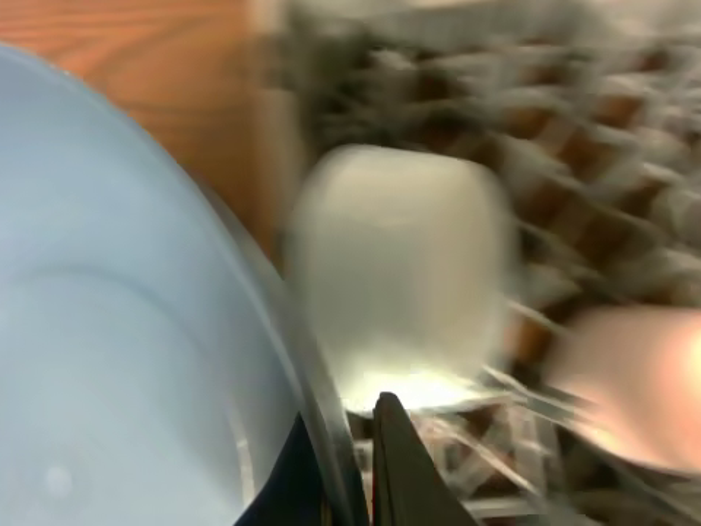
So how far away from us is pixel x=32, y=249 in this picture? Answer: 14.7 cm
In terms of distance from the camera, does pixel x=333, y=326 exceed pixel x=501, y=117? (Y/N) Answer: N
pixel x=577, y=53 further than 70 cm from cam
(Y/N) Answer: N
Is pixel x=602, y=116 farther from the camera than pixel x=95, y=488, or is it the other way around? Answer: pixel x=602, y=116
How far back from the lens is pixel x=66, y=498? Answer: 14.8 cm
